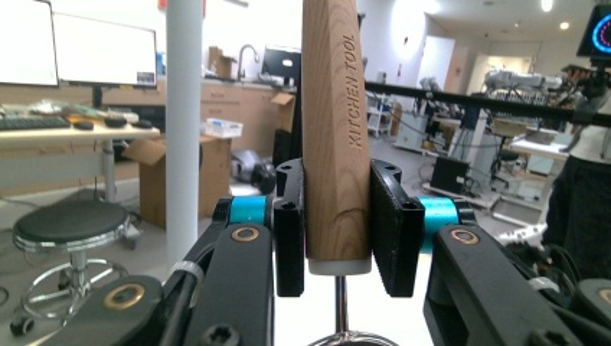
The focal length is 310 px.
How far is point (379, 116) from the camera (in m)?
5.686
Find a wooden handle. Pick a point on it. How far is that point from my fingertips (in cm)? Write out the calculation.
Where the fingertips would meet: at (332, 193), depth ~ 11.4 cm
Wooden handle: at (336, 140), depth ~ 8.5 cm
Ahead = object depth - fingertip depth = 8.5 - 11.4 = -2.9 cm
Right of the fingertips ~ -0.1 cm
Down from the fingertips ~ -1.6 cm
Distance = sqrt(ahead**2 + right**2 + down**2) = sqrt((-2.9)**2 + (-0.1)**2 + (-1.6)**2) = 3.3 cm
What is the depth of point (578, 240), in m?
1.143
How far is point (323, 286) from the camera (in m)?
0.560
